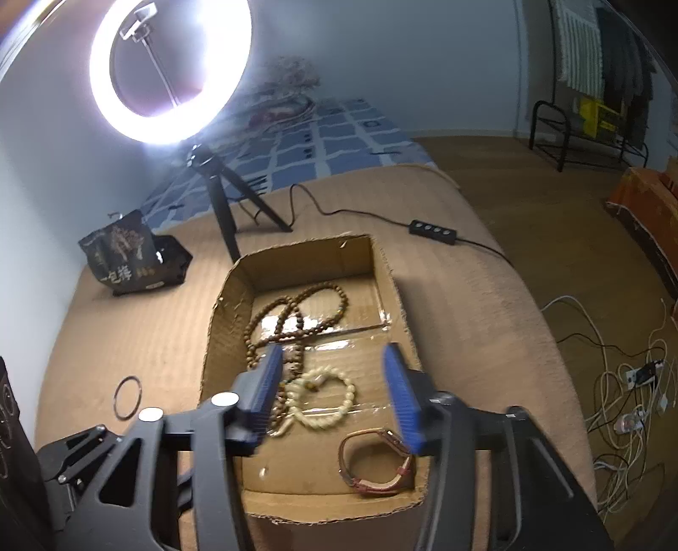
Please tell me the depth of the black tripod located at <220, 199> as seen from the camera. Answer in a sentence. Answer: From where the picture was taken, the black tripod located at <220, 199> is about 32.2 cm away.
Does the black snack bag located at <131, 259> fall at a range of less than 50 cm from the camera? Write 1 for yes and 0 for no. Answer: 1
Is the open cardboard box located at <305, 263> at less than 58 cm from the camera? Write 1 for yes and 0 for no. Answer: 1
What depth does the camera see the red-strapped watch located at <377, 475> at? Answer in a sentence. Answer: The distance between the camera and the red-strapped watch located at <377, 475> comes out to 16.8 cm.
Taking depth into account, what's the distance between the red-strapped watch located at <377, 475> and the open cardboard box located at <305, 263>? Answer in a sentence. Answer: The straight-line distance between the red-strapped watch located at <377, 475> and the open cardboard box located at <305, 263> is 23.4 cm.
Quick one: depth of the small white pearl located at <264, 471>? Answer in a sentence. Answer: The camera is separated from the small white pearl located at <264, 471> by 18.5 cm.
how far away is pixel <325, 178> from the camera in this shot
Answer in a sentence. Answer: Pixel <325, 178> lies at roughly 51.8 cm from the camera.
